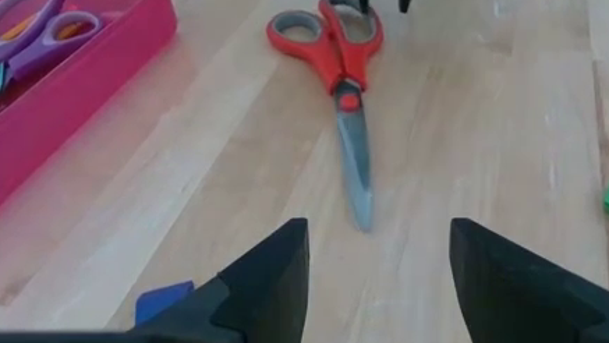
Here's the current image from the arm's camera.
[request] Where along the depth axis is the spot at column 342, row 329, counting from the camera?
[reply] The depth is 17.1 cm.
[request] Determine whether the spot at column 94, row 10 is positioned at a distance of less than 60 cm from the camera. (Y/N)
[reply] Y
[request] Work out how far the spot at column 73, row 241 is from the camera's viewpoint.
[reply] 21.6 cm from the camera.
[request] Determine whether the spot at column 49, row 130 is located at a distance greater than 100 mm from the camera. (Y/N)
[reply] Y
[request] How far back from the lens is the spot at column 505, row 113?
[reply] About 23.6 cm.
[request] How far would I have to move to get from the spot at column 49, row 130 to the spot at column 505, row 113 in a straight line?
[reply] I get 24.3 cm.
